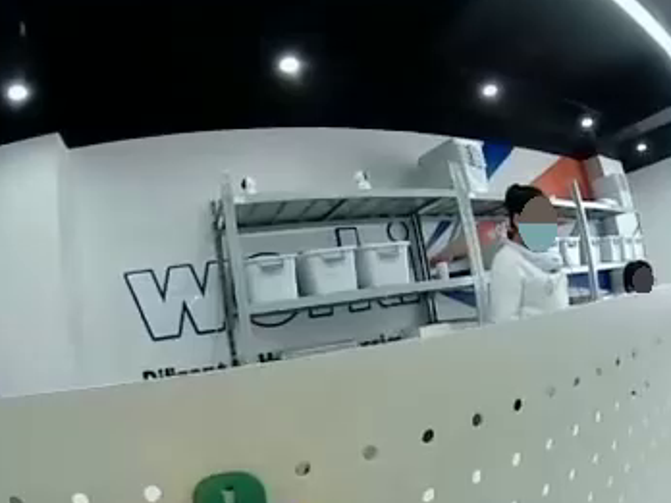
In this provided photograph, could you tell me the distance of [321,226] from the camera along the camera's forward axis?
282.7 centimetres

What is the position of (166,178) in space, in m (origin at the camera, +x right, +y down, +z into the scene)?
(-1.097, -0.521, 2.542)

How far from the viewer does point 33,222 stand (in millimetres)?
1931

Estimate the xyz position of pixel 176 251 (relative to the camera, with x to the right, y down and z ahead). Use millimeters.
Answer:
(-997, -17, 2446)

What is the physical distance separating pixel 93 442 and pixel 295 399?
0.070 metres

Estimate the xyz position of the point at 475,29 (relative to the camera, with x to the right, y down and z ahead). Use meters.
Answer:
(1.105, -1.648, 2.581)

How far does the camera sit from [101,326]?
2.164 metres

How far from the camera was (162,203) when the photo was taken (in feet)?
8.171

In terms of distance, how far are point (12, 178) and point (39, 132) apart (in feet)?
1.660

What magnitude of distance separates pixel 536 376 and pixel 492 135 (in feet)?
13.428

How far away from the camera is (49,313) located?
1.858 m

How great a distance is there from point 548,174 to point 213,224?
11.560 ft

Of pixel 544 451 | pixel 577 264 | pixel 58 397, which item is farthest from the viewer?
pixel 577 264

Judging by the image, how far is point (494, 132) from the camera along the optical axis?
3731mm

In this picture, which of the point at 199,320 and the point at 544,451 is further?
the point at 199,320

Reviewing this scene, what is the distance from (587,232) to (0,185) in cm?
443.9

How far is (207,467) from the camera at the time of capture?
0.377 ft

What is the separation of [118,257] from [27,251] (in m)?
0.591

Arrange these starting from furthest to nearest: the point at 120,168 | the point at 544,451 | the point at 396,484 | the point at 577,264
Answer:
1. the point at 577,264
2. the point at 120,168
3. the point at 544,451
4. the point at 396,484

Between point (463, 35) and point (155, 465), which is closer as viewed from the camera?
point (155, 465)

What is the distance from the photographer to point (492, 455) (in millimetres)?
157

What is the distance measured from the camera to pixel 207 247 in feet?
8.283

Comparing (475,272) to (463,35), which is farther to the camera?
(463,35)
